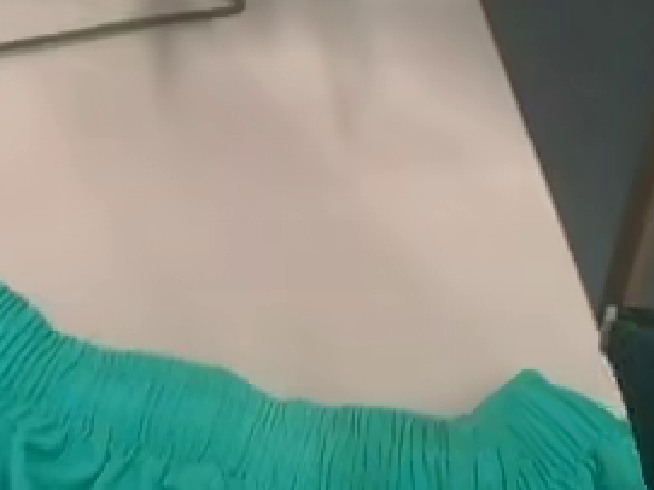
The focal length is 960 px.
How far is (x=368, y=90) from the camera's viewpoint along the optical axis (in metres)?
0.379

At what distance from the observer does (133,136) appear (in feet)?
1.177

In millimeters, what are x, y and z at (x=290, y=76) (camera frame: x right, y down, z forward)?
(-15, -69, 390)

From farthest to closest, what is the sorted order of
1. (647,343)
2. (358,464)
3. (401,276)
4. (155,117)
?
1. (155,117)
2. (401,276)
3. (358,464)
4. (647,343)

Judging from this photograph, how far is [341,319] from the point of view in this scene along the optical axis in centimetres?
27.9

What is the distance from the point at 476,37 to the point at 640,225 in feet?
1.576

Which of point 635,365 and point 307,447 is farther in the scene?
point 307,447

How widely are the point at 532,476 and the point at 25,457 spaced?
0.113 metres

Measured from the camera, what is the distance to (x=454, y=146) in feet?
1.145

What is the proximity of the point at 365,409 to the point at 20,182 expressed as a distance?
6.82 inches

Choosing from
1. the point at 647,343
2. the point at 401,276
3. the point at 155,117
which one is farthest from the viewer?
the point at 155,117

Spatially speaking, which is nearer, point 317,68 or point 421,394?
point 421,394

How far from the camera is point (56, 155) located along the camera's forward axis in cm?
35.0

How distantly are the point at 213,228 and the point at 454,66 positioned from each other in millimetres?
134

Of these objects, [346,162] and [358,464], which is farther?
[346,162]

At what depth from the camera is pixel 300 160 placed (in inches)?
13.50

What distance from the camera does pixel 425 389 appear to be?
10.10 inches

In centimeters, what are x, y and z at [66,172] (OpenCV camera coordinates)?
(-9.5, -2.6, 34.1)

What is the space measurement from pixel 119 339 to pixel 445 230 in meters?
0.110

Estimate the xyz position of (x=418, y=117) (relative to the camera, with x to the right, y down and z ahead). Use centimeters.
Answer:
(3.3, -4.8, 36.4)

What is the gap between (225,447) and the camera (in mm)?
217

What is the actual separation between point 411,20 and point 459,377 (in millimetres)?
211

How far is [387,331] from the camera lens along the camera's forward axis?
27.4cm
